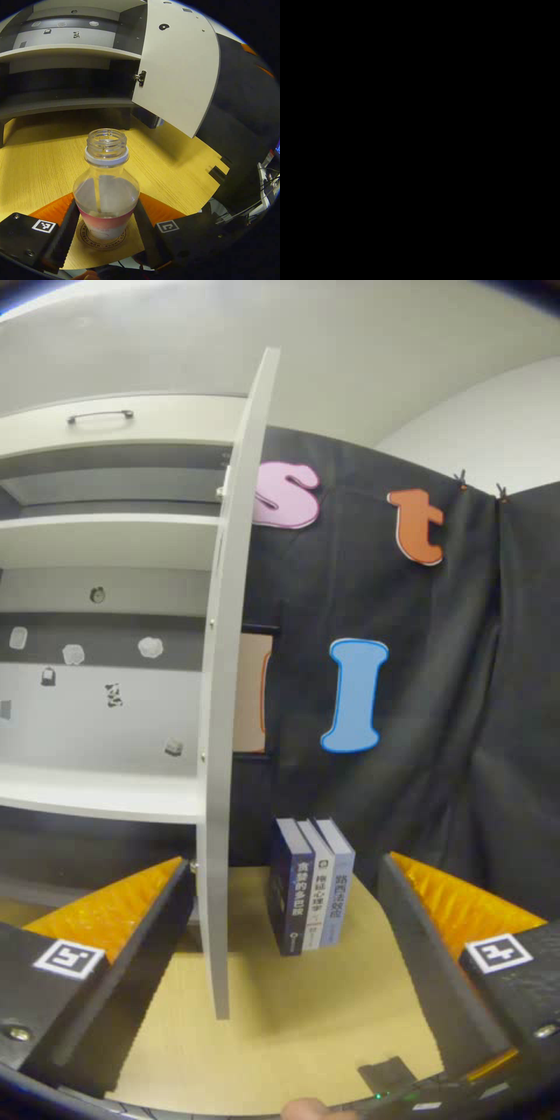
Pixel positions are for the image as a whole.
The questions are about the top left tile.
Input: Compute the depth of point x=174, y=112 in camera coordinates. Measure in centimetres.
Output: The distance between the lens and point x=174, y=112 is 27.6 centimetres.
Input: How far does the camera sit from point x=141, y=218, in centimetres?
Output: Relative to the camera, point x=141, y=218 sits at a depth of 9.4 centimetres.
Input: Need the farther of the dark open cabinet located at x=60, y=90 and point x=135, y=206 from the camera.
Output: From the camera's viewpoint, the farther of the dark open cabinet located at x=60, y=90 and point x=135, y=206 is the dark open cabinet located at x=60, y=90.
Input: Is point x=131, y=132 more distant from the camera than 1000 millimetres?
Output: No
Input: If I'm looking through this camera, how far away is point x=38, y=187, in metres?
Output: Point x=38, y=187 sits 0.160 metres from the camera.
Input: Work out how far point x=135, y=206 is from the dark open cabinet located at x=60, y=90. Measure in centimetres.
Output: The estimated distance from the dark open cabinet located at x=60, y=90 to point x=135, y=206 is 47.5 centimetres.
